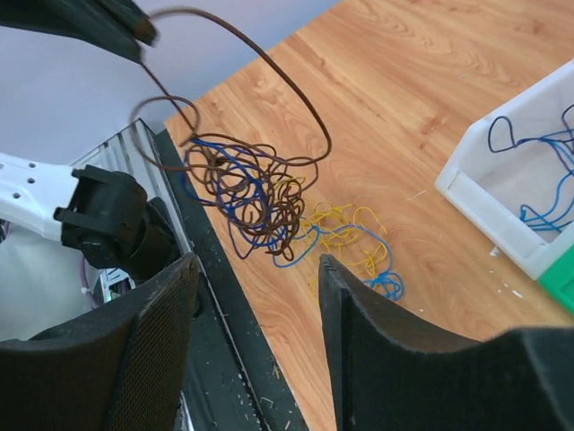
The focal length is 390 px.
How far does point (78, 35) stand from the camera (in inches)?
5.67

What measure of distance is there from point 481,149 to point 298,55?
14.11 inches

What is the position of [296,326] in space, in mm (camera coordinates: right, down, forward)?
(9, 110, 384)

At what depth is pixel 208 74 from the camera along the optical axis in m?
0.673

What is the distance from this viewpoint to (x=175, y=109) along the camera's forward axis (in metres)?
0.684

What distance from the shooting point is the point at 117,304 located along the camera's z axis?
0.299 feet

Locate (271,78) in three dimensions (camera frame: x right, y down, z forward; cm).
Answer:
(-2.5, -21.4, 60.2)

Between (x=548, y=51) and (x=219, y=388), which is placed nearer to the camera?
(x=219, y=388)

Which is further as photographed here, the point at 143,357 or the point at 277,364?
the point at 277,364

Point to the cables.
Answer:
(256, 192)

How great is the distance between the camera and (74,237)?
0.362 metres

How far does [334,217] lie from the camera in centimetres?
43.2

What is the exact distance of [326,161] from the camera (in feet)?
1.567

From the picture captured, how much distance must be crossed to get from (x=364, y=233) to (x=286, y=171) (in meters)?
0.138

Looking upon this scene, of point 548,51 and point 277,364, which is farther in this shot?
point 548,51

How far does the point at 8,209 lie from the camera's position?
340mm

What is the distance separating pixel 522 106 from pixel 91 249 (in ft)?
1.364

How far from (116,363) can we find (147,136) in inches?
25.24
